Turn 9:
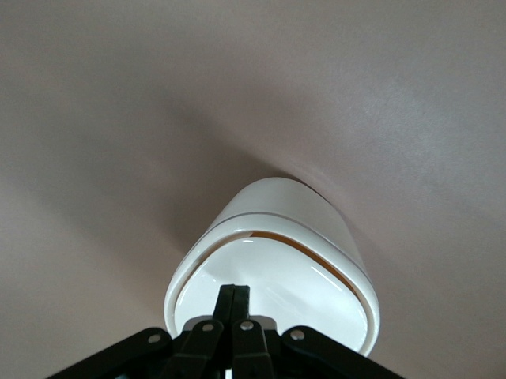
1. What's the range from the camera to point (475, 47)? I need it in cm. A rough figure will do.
24 cm
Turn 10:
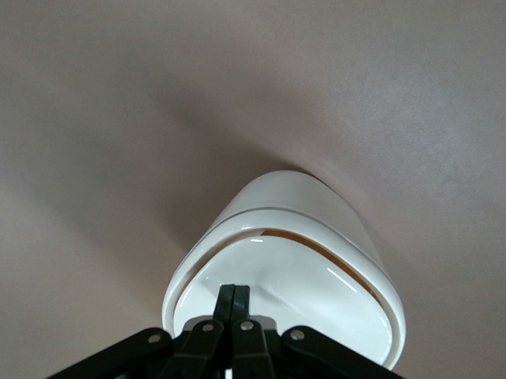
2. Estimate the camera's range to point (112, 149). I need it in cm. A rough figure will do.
30 cm
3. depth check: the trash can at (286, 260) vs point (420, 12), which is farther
point (420, 12)
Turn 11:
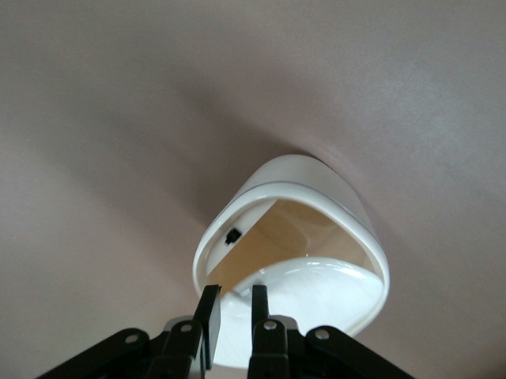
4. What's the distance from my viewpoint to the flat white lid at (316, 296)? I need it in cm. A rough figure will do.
21 cm
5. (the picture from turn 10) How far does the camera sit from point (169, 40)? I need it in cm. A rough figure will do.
26 cm
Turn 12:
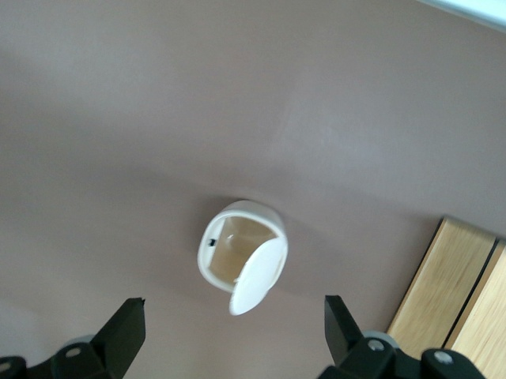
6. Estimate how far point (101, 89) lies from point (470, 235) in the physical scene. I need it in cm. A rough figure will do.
75 cm
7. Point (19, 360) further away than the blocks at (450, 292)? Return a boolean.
false
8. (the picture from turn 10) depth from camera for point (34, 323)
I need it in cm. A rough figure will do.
40 cm
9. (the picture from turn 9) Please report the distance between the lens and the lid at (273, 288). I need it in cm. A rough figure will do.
18 cm
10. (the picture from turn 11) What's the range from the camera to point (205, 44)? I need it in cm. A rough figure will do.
30 cm
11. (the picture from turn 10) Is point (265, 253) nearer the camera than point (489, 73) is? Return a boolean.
true
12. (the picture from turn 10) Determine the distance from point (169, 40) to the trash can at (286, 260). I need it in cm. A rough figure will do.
22 cm
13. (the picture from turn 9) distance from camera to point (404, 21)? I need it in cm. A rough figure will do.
25 cm
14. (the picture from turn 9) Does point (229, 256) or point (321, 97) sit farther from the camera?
point (321, 97)
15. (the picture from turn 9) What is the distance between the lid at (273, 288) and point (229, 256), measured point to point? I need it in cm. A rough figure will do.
3 cm
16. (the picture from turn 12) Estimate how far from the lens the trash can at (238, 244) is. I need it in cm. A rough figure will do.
61 cm
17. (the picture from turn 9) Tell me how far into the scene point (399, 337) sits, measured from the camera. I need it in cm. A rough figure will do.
33 cm
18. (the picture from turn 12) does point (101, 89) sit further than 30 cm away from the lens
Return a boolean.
true
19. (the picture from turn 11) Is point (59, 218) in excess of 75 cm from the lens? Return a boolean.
false
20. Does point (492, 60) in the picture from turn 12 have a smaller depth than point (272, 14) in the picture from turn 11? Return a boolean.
false
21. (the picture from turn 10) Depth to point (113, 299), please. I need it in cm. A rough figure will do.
36 cm
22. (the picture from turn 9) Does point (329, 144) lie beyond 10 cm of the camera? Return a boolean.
true
